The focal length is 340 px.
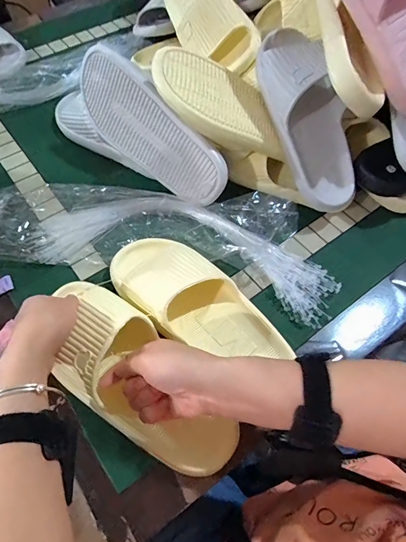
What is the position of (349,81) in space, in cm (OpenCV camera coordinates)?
(15.8, -20.4, 37.9)

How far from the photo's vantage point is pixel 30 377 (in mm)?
258

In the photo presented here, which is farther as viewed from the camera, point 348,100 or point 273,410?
point 348,100

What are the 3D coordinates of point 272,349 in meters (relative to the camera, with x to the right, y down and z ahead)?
(0.077, 0.088, 0.383)

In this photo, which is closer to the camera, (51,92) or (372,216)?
(372,216)

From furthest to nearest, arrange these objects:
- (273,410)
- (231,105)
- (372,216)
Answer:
(372,216) → (231,105) → (273,410)

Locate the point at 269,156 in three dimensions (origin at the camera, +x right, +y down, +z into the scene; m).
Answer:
(0.094, -0.162, 0.492)

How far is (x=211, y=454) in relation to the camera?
325 mm

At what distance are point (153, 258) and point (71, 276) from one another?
0.406ft

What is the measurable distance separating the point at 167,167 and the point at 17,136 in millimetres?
297

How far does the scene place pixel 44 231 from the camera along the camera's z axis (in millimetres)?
472

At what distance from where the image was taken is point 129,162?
0.529m

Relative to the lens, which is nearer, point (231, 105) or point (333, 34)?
point (333, 34)

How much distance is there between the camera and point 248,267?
0.459 m

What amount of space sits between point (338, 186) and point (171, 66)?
266mm

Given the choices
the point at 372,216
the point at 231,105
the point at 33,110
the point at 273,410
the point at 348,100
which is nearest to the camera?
the point at 273,410

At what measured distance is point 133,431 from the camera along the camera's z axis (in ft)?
1.099

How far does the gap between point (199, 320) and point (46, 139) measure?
0.424 metres

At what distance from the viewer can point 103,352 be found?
0.332m

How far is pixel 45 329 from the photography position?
0.288 meters

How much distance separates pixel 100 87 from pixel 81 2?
2.929 ft

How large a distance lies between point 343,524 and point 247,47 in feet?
1.981

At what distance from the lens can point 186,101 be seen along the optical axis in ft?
1.383
